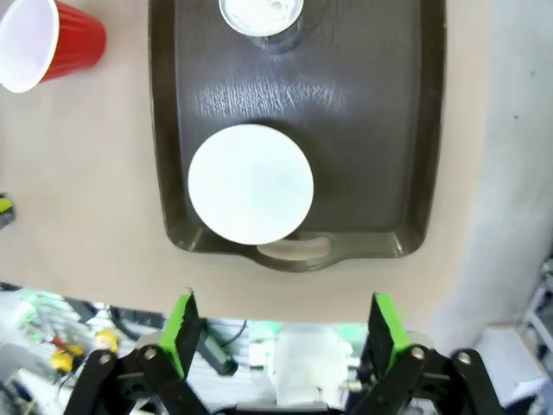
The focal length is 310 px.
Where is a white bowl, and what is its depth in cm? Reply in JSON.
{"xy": [251, 177], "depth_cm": 27.4}
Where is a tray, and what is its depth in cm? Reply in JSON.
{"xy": [356, 92], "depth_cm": 29.0}
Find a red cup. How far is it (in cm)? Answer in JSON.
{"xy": [50, 41], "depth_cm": 18.6}
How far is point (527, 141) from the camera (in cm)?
110.8
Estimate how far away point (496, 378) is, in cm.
134.2
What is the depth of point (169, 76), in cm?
28.5
